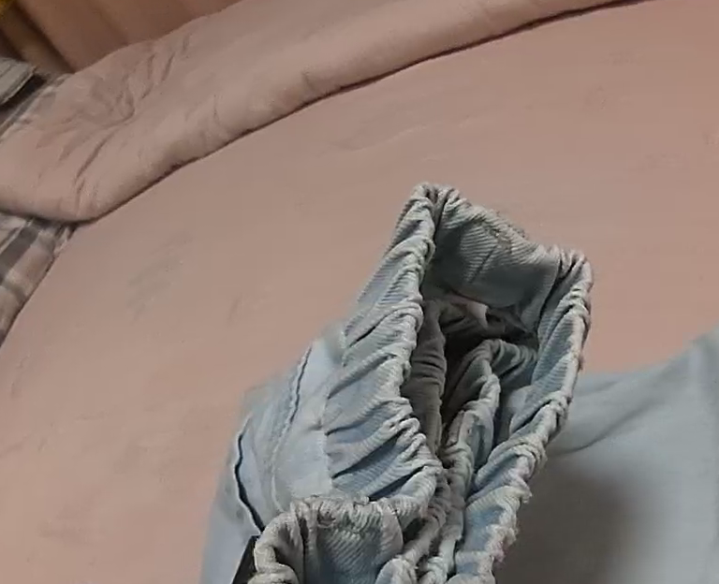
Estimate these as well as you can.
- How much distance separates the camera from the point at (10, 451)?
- 53.1 centimetres
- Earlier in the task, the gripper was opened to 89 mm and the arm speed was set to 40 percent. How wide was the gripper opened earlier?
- 89 mm
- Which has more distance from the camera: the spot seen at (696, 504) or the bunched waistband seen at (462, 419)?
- the spot seen at (696, 504)
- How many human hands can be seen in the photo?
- Zero
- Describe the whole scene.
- A light blue garment with a gathered, elastic-looking edge is bunched up in the foreground, with its opening facing upward. Behind it is a bed with a dusty-pink sheet and a matching cover folded back near the top. Some plaid fabric shows at the left edge.
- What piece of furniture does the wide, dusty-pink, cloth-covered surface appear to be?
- Bed
